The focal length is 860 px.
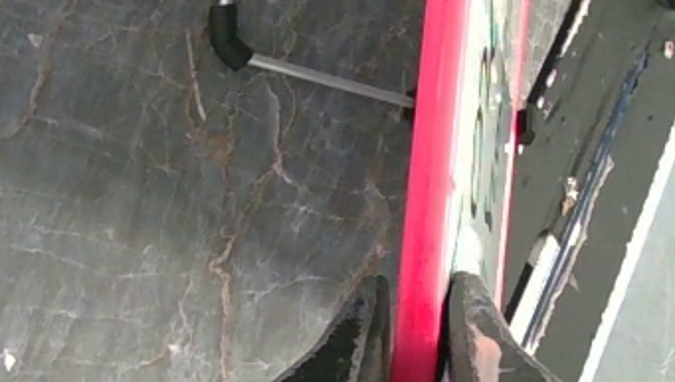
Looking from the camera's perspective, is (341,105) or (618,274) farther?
(618,274)

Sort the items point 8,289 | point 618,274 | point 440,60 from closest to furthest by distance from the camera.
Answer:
point 440,60 < point 8,289 < point 618,274

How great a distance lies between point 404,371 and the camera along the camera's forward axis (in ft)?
0.331

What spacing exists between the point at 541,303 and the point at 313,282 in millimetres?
151

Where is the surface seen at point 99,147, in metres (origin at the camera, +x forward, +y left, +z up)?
(0.309, 0.082, 0.015)

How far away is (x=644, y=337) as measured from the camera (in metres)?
0.514

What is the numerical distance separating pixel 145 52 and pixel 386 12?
11.8 centimetres

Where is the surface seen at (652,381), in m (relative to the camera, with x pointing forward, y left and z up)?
(0.521, -0.198, -0.120)

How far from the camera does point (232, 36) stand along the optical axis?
337 mm

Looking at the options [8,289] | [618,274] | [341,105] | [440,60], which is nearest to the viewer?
[440,60]

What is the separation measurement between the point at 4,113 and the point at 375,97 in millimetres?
157

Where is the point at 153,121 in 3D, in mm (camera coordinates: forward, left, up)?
(321, 66, 25)

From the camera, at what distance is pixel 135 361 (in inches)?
12.51

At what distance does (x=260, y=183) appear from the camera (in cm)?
34.8

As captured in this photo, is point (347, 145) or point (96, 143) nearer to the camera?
point (96, 143)

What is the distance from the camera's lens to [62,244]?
30.2 centimetres

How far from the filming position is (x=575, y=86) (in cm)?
47.2

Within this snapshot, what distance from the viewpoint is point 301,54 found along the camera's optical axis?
35.9cm

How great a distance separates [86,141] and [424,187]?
21.5 cm

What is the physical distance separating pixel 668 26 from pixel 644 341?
20.0cm

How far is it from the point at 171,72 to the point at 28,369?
0.376 feet

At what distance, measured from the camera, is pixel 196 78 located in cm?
33.1

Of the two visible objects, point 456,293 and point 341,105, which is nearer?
point 456,293
